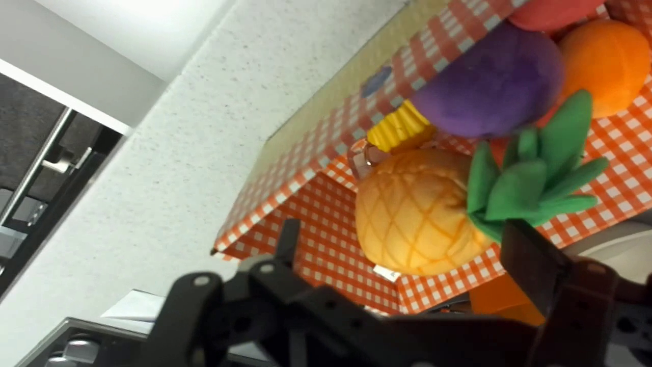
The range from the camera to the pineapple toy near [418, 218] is 20.9 centimetres.
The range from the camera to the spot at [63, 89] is 32.2 centimetres.
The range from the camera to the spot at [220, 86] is 25.0 centimetres.
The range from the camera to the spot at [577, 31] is 21.3 centimetres.
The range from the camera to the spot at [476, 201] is 19.3 centimetres.
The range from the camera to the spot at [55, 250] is 36.6 centimetres.
